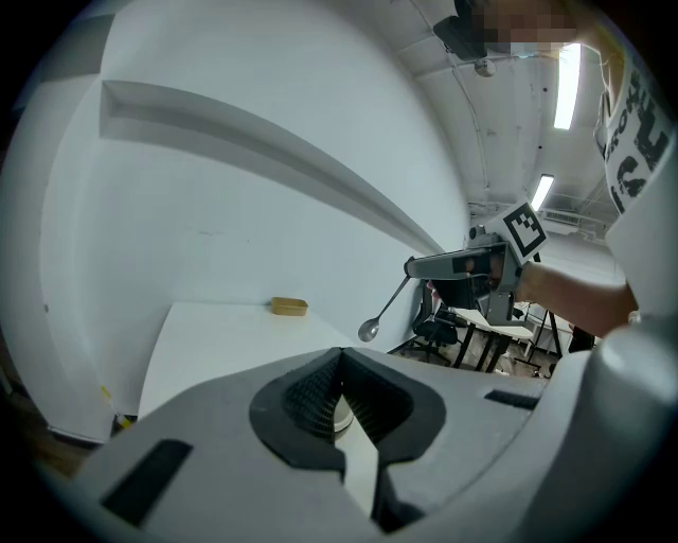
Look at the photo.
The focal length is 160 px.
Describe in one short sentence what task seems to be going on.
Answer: Someone seems to be using hand-held grippers to move a spoon at a white table.
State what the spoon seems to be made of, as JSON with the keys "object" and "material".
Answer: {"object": "spoon", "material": "metal"}
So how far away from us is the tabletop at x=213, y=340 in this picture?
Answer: About 0.359 m
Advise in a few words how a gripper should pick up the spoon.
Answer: Grip it firmly by the handle.
